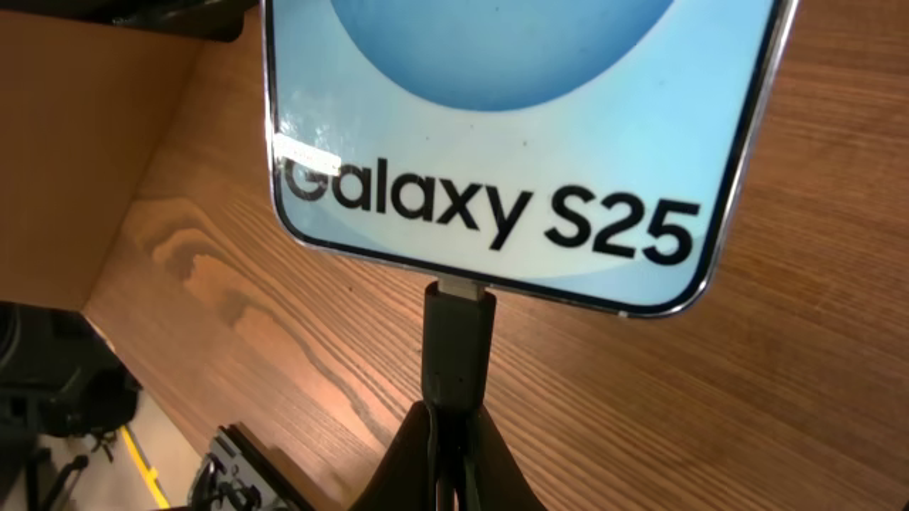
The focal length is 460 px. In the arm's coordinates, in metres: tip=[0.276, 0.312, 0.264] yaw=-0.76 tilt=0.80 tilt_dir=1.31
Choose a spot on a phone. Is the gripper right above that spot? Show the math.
Phone: at (509, 135)
Spot straight below the gripper: (619, 388)
Error right in the picture: about 0.025 m (as if seen from straight overhead; perspective puts the point's pixel left of the landing spot)
Error up in the picture: about 0.045 m
Picture right, in the arm's axes = (cos(yaw), sin(yaw)) = (cos(-0.76), sin(-0.76)) = (0.725, -0.689)
Picture up, in the arm's axes = (-sin(yaw), cos(yaw)) = (0.689, 0.725)
Move = error right * picture right + error up * picture up = 0.025 * (0.725, -0.689) + 0.045 * (0.689, 0.725) = (0.049, 0.015) m
Goal = tip + move = (0.276, 0.312) + (0.049, 0.015) = (0.325, 0.327) m
Distance to move = sqrt(0.049^2 + 0.015^2) = 0.051 m
Lined up (within 0.02 m)? 0.051 >= 0.02, so no
